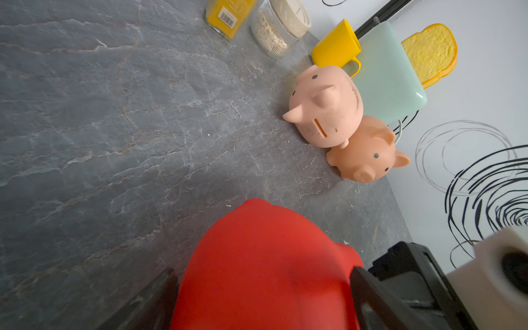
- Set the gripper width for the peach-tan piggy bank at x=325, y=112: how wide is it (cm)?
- about 10.5 centimetres
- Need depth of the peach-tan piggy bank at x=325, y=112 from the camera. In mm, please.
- about 253 millimetres
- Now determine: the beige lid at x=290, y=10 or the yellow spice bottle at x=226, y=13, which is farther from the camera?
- the beige lid
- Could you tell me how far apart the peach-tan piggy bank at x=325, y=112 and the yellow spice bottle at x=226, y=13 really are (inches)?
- about 6.9 inches
